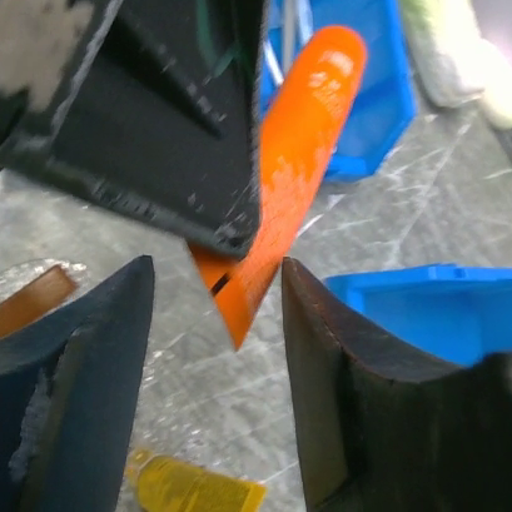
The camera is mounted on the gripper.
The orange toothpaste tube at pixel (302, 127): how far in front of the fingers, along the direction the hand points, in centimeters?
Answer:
3.8 centimeters from the fingertips.
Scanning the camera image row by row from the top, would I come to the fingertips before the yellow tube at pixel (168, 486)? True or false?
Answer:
True.
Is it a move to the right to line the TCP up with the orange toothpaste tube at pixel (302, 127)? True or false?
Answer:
True.
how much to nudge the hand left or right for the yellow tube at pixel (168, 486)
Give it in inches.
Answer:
About 1.1 inches to the left.
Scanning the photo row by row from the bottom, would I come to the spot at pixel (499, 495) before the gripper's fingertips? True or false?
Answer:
True.
